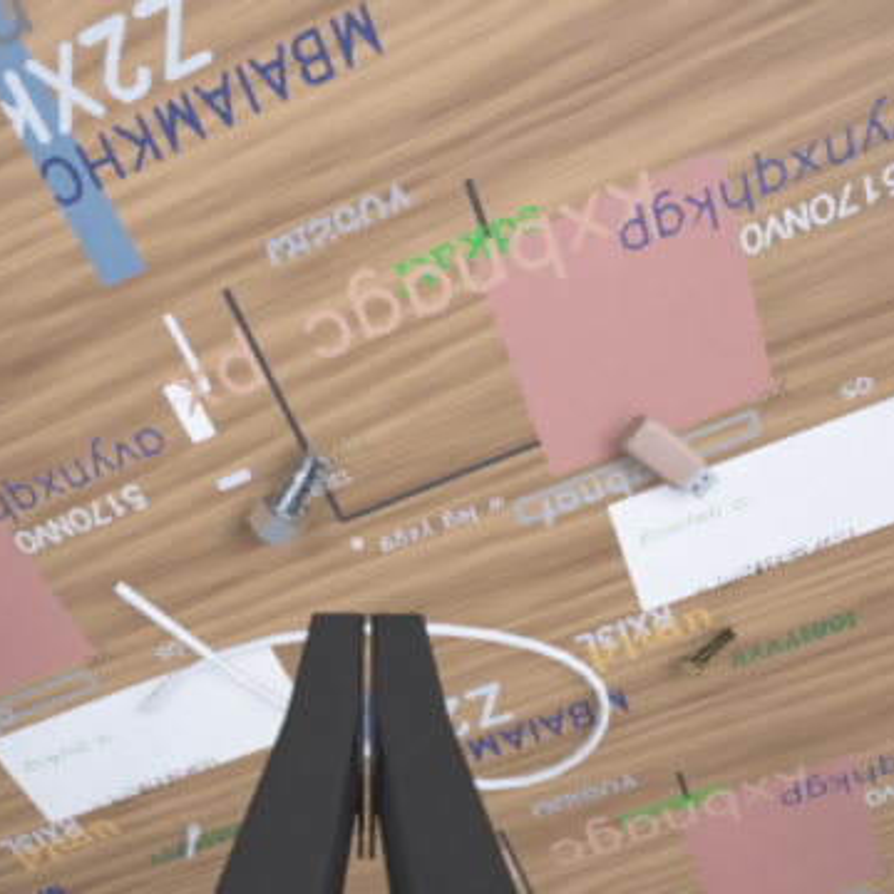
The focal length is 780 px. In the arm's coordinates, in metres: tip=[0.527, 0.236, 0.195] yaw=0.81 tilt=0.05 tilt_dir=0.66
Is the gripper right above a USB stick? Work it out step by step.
USB stick: pixel (666, 455)
Where the gripper would land: (344, 339)
Offset right in the image: about 0.124 m
Offset up in the image: about -0.045 m
Image right, in the arm's axes = (cos(yaw), sin(yaw)) = (cos(0.81), sin(0.81)) = (0.689, 0.724)
Image up, in the arm's axes = (-sin(yaw), cos(yaw)) = (-0.724, 0.689)
Move = offset right * image right + offset up * image up = 0.124 * (0.689, 0.724) + (-0.045) * (-0.724, 0.689) = (0.118, 0.059) m
Goal = tip + move = (0.527, 0.236) + (0.118, 0.059) = (0.645, 0.295) m
Length of the move = sqrt(0.118^2 + 0.059^2) = 0.132 m
Lined up (within 0.02 m)? 0.132 >= 0.02, so no
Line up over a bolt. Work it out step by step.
Bolt: pixel (284, 505)
Where the gripper would land: (344, 339)
Offset right in the image: about -0.024 m
Offset up in the image: about -0.062 m
Image right, in the arm's axes = (cos(yaw), sin(yaw)) = (cos(0.81), sin(0.81)) = (0.689, 0.724)
Image up, in the arm's axes = (-sin(yaw), cos(yaw)) = (-0.724, 0.689)
Move = offset right * image right + offset up * image up = -0.024 * (0.689, 0.724) + (-0.062) * (-0.724, 0.689) = (0.028, -0.060) m
Goal = tip + move = (0.527, 0.236) + (0.028, -0.060) = (0.555, 0.176) m
Length of the move = sqrt(0.028^2 + (-0.060)^2) = 0.066 m
Lined up before the move (within 0.02 m)? 0.066 >= 0.02, so no
